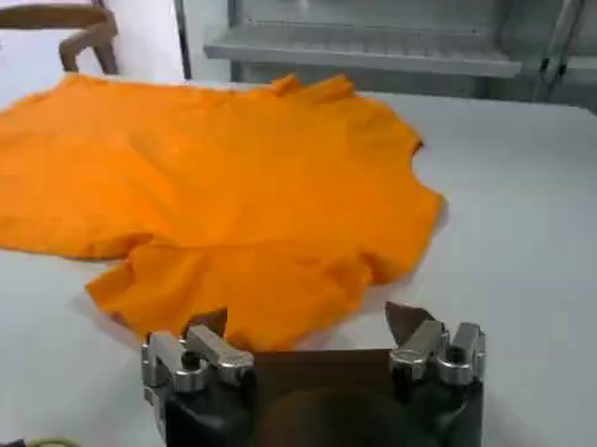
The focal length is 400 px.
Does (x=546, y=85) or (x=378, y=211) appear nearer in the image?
(x=378, y=211)

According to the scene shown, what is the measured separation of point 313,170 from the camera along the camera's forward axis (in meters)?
0.415

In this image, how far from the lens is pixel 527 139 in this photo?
50.5cm

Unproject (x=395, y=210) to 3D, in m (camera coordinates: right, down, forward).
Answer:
(0.085, -0.011, 0.354)

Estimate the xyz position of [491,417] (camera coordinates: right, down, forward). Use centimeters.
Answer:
(9.9, 9.9, 20.1)

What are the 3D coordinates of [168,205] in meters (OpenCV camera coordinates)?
(-0.114, -0.015, 0.354)

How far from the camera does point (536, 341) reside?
24.1 centimetres

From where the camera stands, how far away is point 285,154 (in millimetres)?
445

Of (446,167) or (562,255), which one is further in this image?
(446,167)

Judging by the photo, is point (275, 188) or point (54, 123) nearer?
point (275, 188)

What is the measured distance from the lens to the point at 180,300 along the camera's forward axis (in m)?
0.256

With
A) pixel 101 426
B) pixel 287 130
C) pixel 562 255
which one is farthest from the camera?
pixel 287 130

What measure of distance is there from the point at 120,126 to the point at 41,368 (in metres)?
0.354

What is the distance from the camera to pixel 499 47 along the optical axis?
125.9 cm

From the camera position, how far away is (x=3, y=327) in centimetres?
24.4

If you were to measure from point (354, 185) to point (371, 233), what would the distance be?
3.15 inches

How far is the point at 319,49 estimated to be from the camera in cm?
118.2

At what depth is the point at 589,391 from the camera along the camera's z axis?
214mm

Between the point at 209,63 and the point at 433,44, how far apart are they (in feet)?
2.316

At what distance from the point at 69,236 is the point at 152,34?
1791 mm

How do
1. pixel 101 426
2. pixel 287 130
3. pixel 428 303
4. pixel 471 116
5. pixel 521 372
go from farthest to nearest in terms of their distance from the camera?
pixel 471 116
pixel 287 130
pixel 428 303
pixel 521 372
pixel 101 426

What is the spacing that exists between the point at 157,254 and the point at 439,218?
235mm

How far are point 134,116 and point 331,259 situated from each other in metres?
0.387
